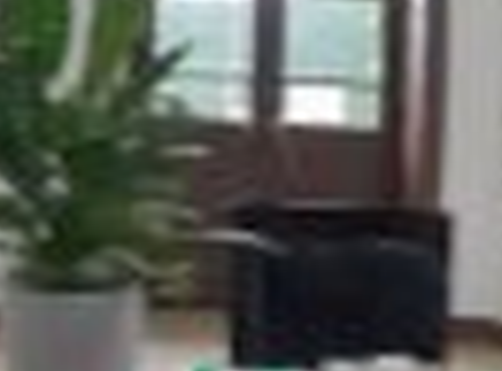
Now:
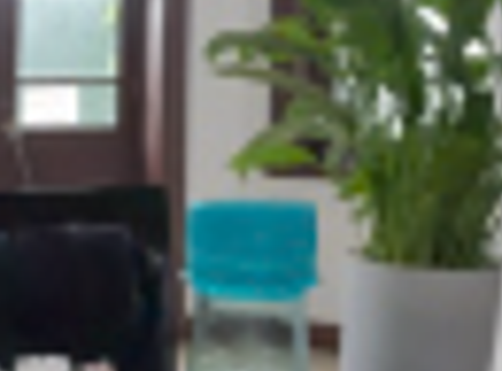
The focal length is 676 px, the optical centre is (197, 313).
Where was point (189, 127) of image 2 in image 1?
[448, 135]
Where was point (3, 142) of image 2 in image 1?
[270, 135]
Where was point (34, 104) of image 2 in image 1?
[300, 102]
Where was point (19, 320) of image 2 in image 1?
[336, 316]
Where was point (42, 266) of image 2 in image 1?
[350, 274]
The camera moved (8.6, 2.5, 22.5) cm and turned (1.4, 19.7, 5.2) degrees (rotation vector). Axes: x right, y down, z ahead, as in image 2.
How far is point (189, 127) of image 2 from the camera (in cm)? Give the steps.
Same point in image 1: (448, 135)
Lens distortion: too large to triangulate
Depth ≈ 325.2 cm
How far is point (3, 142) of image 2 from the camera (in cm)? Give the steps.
Same point in image 1: (270, 135)
Lens distortion: too large to triangulate
Depth ≈ 340.5 cm
